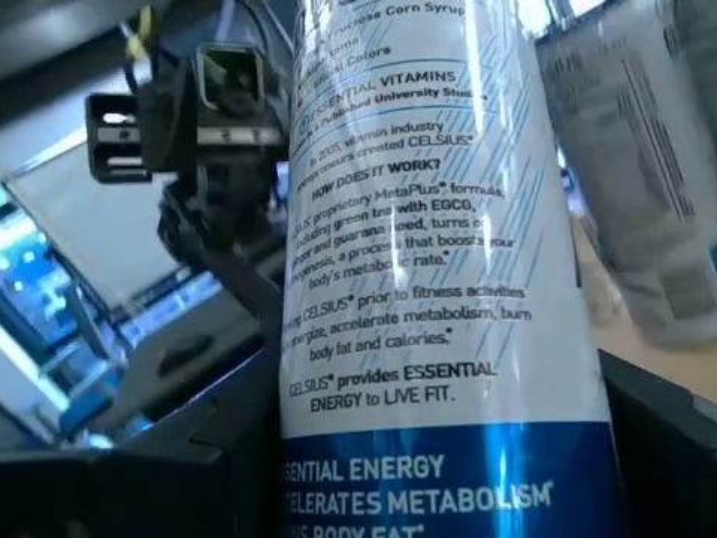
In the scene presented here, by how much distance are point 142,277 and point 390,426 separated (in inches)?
130.96

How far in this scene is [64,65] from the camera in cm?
308.1

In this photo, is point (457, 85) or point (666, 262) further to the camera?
point (666, 262)

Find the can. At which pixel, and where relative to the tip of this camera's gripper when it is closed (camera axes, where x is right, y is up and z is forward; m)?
(418, 256), offset (-0.011, 0.020, -0.038)

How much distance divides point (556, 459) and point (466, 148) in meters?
0.047

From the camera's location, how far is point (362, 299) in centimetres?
7.0

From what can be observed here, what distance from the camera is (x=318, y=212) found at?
3.16 inches

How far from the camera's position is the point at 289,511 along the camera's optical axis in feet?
0.228

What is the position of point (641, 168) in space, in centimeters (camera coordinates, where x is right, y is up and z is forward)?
(11.5, 4.1, 18.7)

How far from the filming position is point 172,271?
3158 millimetres

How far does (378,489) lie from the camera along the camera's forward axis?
6.1 centimetres

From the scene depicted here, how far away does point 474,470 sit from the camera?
0.060 m

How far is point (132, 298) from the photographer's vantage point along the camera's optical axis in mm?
3099

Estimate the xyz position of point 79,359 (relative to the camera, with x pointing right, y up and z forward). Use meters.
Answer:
(-1.695, -0.553, 3.091)

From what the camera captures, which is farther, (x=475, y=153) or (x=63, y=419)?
(x=63, y=419)

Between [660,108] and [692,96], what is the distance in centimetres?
1.6

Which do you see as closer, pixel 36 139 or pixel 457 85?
pixel 457 85

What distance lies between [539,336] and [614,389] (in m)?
0.020
